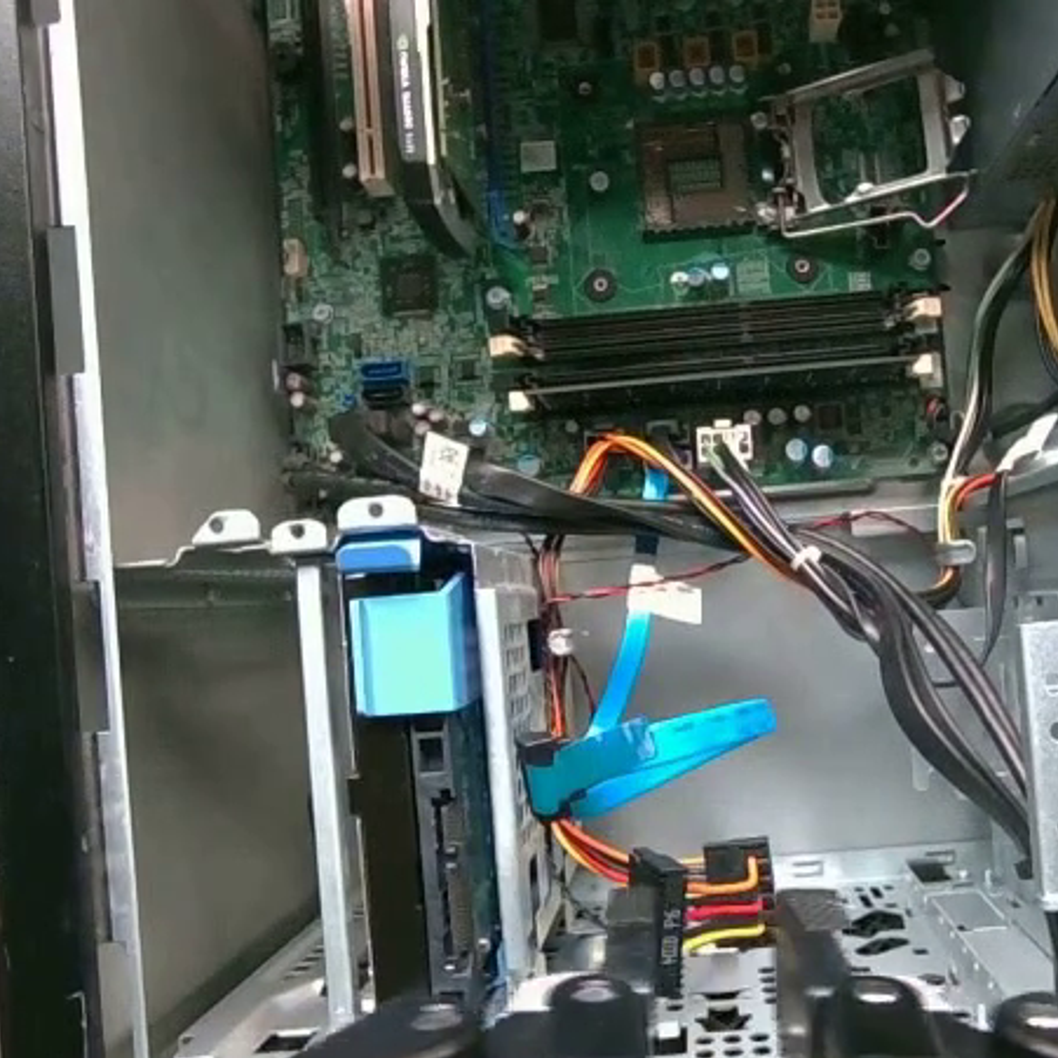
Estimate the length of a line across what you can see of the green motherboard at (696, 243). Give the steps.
Physical size ≈ 24.4 cm
Opposite edges: (285, 243), (937, 243)
Size in the image = 937 − 285 = 652 px
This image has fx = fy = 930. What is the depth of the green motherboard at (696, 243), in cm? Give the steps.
Depth = focal length × physical size ÷ size in the image = 930 × 24.4 ÷ 652 = 34.8 cm
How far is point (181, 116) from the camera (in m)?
0.293
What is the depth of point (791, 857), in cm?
35.7
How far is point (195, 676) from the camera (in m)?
0.278
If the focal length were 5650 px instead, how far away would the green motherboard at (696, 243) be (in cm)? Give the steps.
Depth = focal length × physical size ÷ size in the image = 5650 × 24.4 ÷ 652 = 211.4 cm
